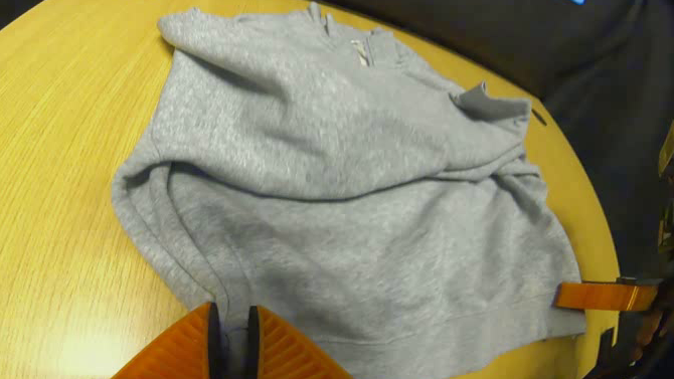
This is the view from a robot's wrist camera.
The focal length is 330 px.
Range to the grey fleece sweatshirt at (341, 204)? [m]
0.217 metres.

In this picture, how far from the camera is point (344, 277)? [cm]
18.2 centimetres.

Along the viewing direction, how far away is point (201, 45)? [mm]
214 millimetres.

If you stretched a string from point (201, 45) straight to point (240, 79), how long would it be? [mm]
49 millimetres.

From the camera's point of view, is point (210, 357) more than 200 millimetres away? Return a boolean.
False

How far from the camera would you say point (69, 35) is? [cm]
20.7 centimetres.

